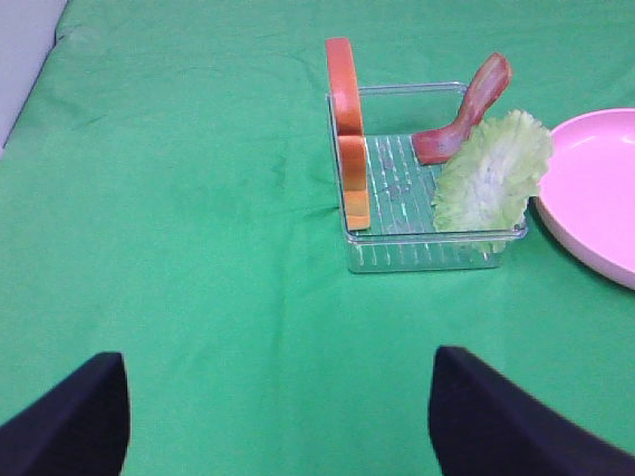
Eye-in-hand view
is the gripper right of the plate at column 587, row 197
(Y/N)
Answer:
N
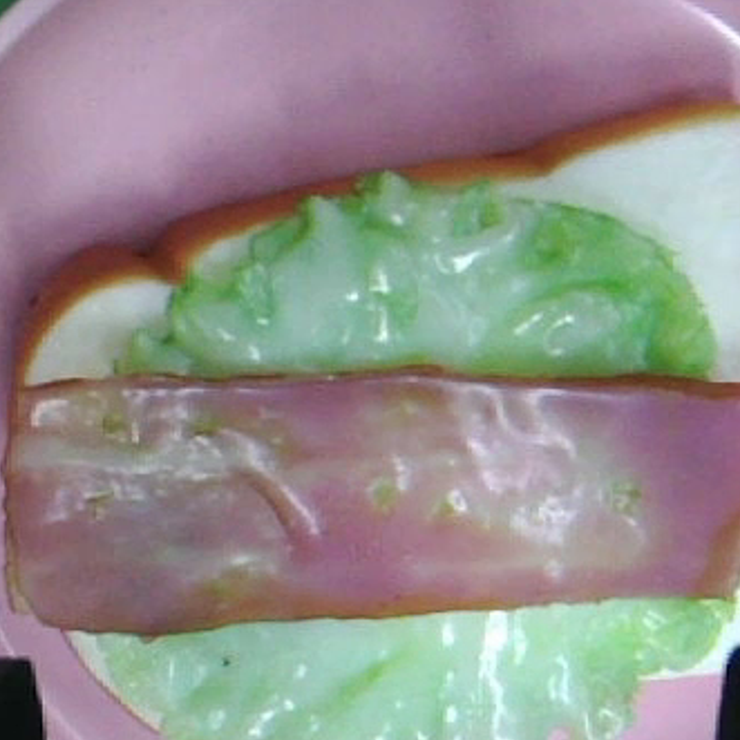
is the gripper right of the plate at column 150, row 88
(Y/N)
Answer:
Y
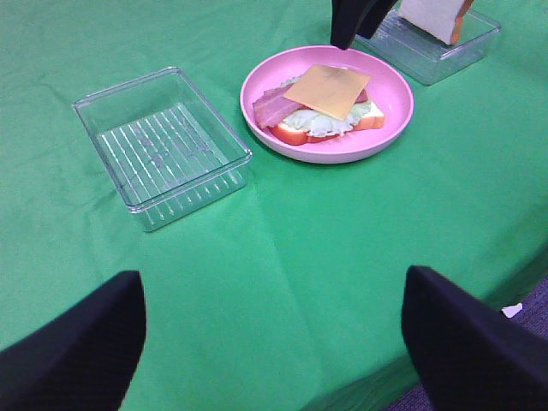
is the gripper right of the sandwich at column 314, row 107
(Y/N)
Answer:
N
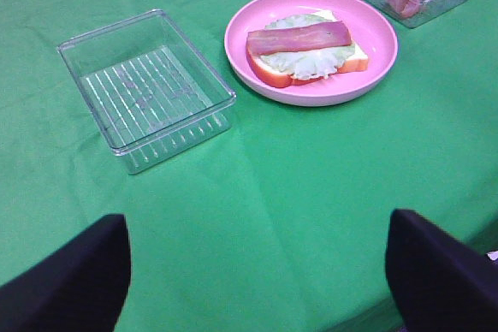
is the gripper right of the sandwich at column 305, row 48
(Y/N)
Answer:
N
